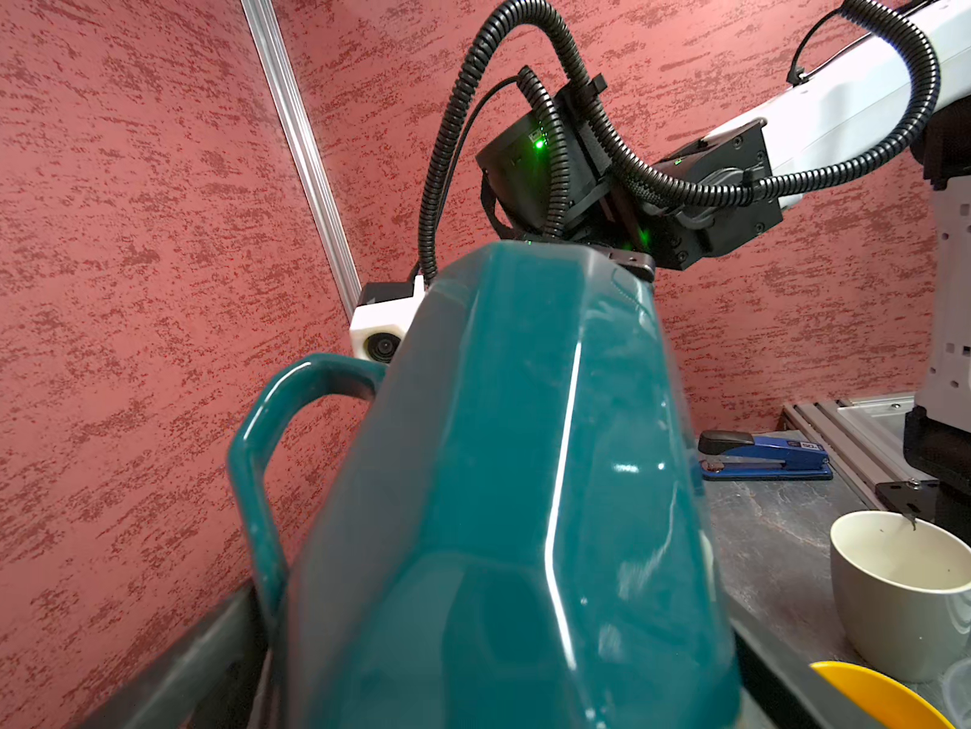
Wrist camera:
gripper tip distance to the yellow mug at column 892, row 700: 0.332 metres
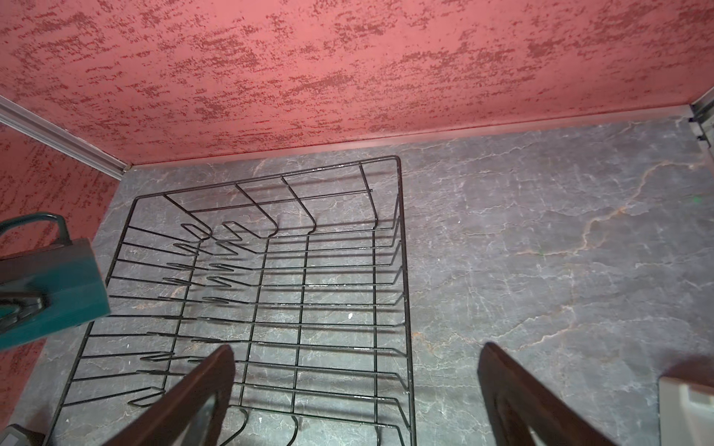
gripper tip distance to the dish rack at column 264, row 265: 0.367 metres
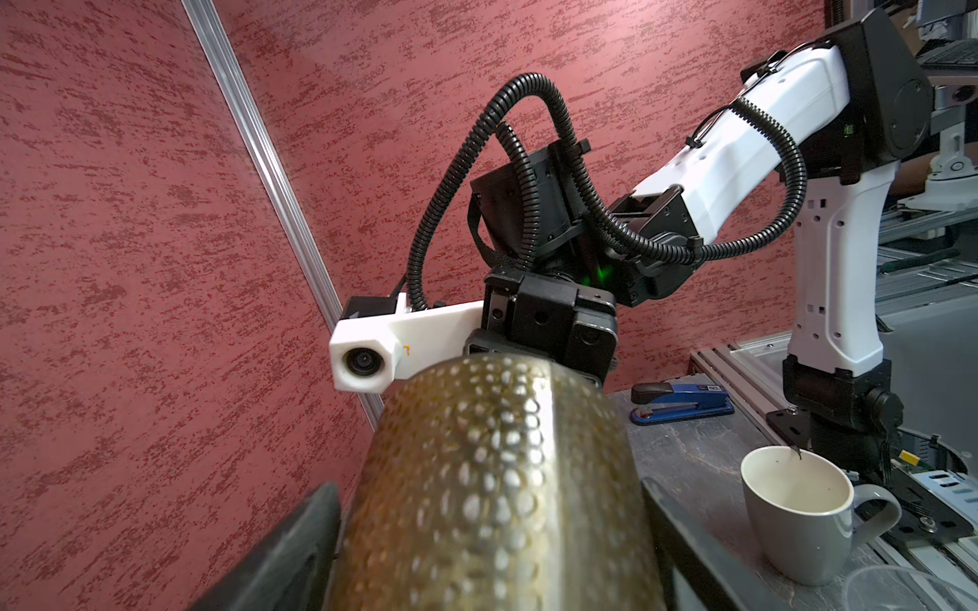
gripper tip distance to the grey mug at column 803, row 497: 0.440 metres
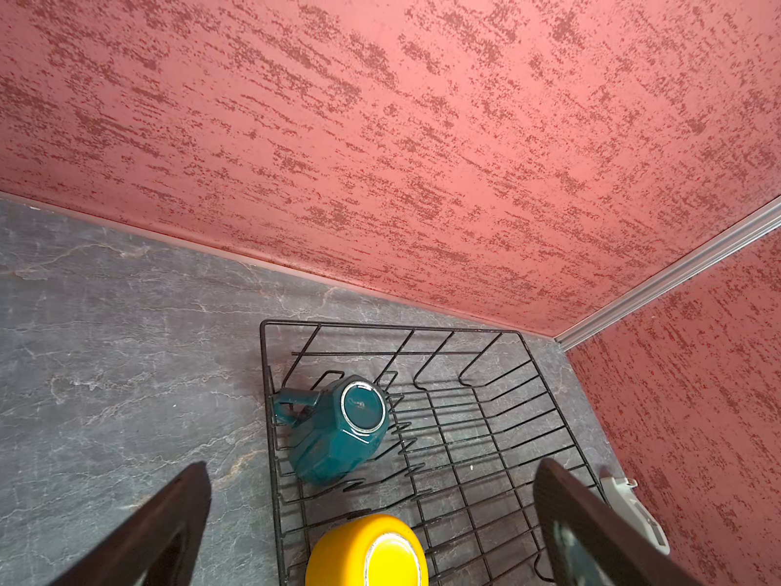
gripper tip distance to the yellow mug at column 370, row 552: 0.217 metres
